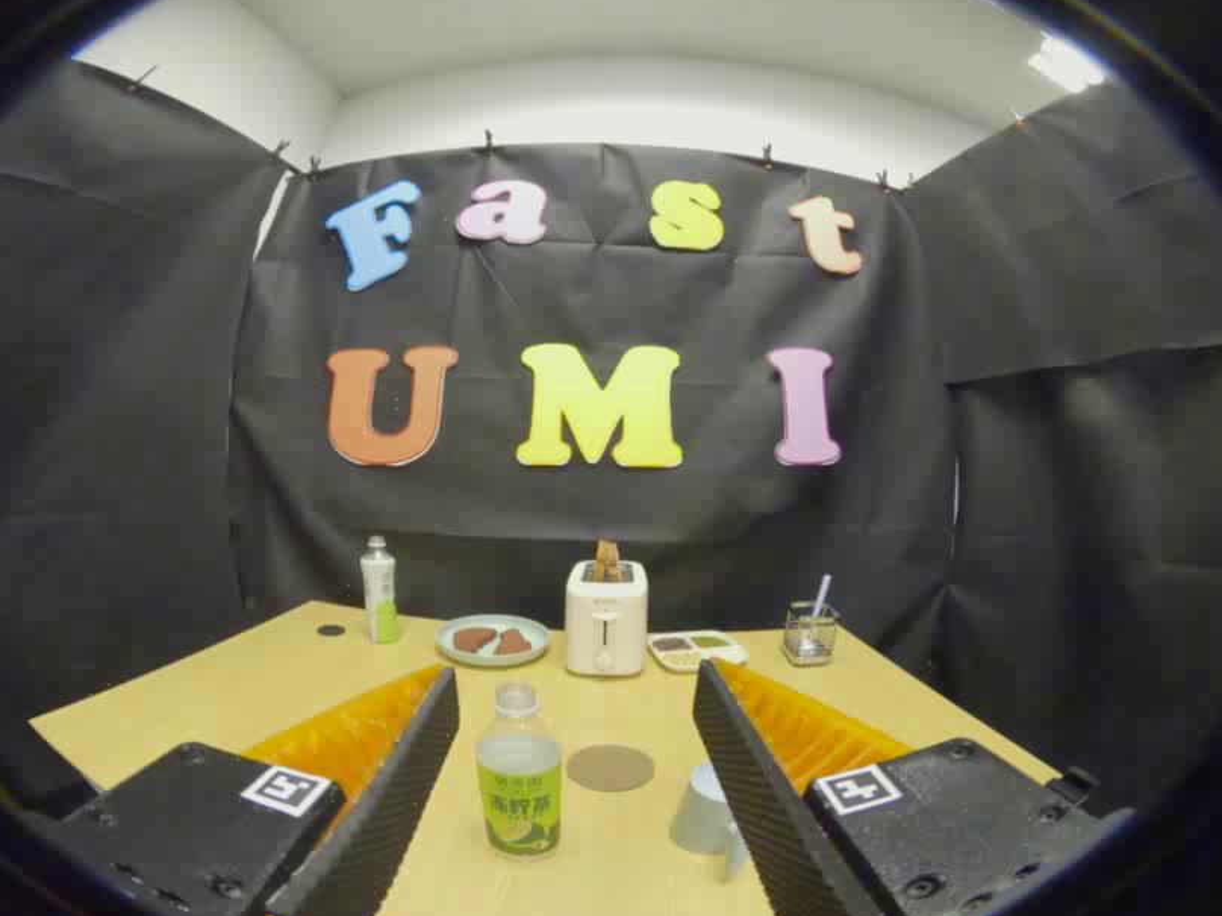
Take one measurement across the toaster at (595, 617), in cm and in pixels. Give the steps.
Real span ≈ 12.1 cm
Edges: (565, 617), (645, 617)
Span in pixels = 645 - 565 = 80 px
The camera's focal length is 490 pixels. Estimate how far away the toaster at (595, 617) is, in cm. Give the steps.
Depth = focal length * real span / span in pixels = 490 * 12.1 / 80 = 74.1 cm
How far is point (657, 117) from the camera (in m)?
1.057
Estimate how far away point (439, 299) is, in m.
1.056
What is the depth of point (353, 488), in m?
1.014
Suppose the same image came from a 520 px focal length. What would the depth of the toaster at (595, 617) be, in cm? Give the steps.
Depth = focal length * real span / span in pixels = 520 * 12.1 / 80 = 78.7 cm
